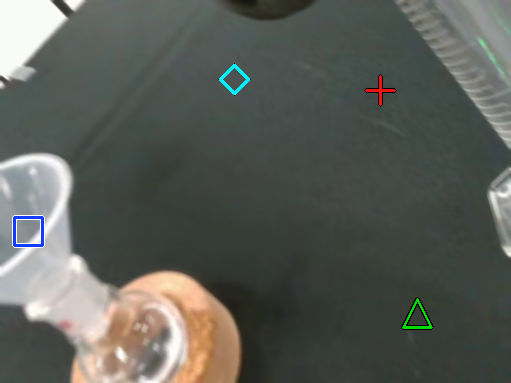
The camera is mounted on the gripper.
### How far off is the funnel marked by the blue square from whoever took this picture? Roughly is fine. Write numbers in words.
Twenty centimetres

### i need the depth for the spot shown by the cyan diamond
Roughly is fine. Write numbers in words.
Thirty-nine centimetres

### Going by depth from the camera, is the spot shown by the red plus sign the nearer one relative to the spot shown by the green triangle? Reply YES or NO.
NO

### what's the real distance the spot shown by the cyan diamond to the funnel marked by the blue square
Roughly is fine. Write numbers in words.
Twenty-three centimetres

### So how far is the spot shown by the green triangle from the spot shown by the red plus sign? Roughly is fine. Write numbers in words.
Fifteen centimetres

